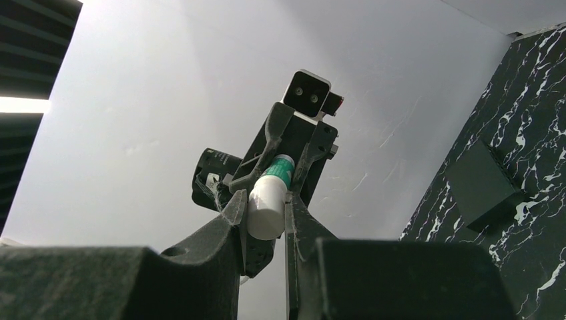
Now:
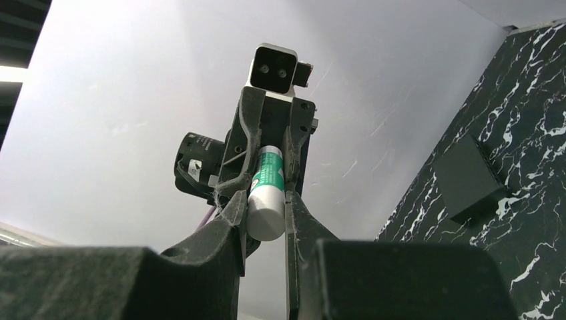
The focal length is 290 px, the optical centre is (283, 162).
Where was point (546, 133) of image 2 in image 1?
[561, 133]
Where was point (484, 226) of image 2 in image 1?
[503, 233]
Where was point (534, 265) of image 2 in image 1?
[560, 270]
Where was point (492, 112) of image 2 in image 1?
[503, 117]
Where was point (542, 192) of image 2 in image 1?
[561, 194]
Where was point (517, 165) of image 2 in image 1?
[533, 168]
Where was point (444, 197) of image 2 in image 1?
[459, 205]
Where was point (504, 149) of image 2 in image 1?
[517, 152]
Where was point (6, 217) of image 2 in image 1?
[25, 238]
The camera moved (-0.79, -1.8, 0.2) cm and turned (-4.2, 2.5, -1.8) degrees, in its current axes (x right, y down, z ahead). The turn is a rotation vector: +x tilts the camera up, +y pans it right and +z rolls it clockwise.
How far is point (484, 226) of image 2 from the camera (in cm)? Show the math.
Match in image 1: (503, 233)
Lens distortion: small
Without the rotation = (503, 233) rotated by (4.2, -2.5, 1.8) degrees = (479, 215)
Disparity in y = 215 - 226 = -11 px
Pixels from centre = 215 - 162 = 53 px
Depth = (focal length * move down - pixels from centre * move ahead) / disparity = (290 * (-1.8) - 53 * 0.2) / (-11) = (-522 - 10.6) / (-11) = -532.6 / (-11) = 48.4 cm
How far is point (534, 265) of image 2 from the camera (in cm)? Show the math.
Match in image 1: (560, 270)
Lens distortion: small
Without the rotation = (560, 270) rotated by (4.2, -2.5, 1.8) degrees = (528, 251)
Disparity in y = 251 - 265 = -14 px
Pixels from centre = 251 - 162 = 89 px
Depth = (focal length * move down - pixels from centre * move ahead) / disparity = (290 * (-1.8) - 89 * 0.2) / (-14) = (-522 - 17.8) / (-14) = -539.8 / (-14) = 38.6 cm
